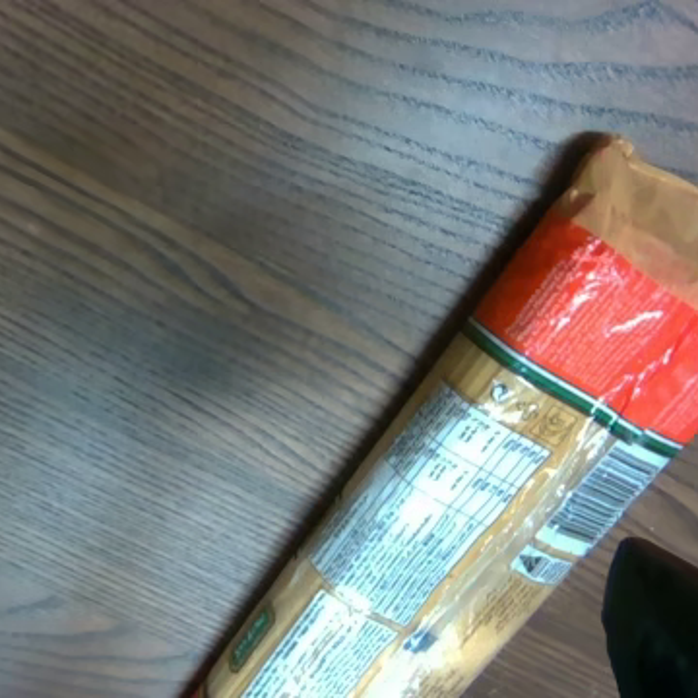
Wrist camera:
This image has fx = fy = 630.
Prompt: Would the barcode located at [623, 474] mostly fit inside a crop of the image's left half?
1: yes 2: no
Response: 2

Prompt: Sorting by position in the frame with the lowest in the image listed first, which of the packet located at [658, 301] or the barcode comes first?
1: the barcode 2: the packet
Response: 1

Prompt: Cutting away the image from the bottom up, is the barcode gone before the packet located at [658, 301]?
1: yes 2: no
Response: 1

